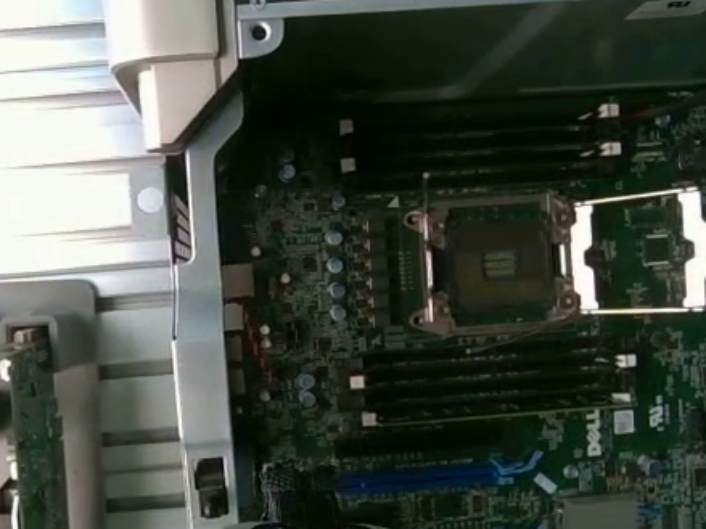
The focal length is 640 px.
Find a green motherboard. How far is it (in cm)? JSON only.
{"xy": [486, 301], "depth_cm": 35.2}
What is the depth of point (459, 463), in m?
0.36
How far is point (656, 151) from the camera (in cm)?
35.3
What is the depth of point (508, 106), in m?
0.35
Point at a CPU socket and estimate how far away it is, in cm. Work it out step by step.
Location: (494, 253)
Opposite edges: (421, 269), (569, 260)
Span in pixels = sqrt((569 - 421)^2 + (269 - 260)^2) = 148 px
Real span ≈ 8.3 cm
Distance from the camera = focal length * real span / span in pixels = 640 * 8.3 / 148 = 35.9 cm
